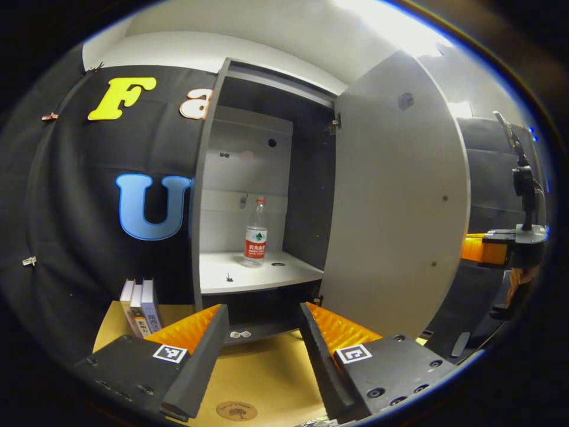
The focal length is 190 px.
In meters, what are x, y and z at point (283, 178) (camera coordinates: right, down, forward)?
(-0.002, -0.159, 0.742)

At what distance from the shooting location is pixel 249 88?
1.372 ft

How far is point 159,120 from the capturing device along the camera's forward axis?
604mm

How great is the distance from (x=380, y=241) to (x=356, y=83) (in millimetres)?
488

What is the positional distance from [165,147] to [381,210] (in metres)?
0.813

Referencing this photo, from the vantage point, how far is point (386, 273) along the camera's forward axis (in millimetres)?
353

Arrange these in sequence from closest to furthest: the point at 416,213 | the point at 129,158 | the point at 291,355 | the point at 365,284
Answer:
1. the point at 416,213
2. the point at 365,284
3. the point at 291,355
4. the point at 129,158

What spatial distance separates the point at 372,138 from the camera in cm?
39.0

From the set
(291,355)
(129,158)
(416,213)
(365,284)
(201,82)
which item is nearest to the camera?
(416,213)

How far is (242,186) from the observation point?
0.666 metres

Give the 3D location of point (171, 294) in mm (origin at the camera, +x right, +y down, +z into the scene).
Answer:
(-493, 415, 665)

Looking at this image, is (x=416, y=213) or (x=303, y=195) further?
(x=303, y=195)

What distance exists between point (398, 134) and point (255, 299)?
2.452 feet

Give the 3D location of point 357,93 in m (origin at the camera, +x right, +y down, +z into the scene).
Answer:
(0.218, -0.376, 0.403)

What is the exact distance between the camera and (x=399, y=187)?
0.343 m

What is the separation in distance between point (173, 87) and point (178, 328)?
1061 millimetres

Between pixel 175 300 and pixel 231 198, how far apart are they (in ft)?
1.946

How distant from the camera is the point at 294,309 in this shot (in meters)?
0.606

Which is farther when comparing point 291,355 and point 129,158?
point 129,158

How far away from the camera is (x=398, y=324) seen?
28.9 cm

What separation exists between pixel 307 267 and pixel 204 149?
46.8 centimetres

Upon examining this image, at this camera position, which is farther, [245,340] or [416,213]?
[245,340]

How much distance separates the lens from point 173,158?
664 millimetres
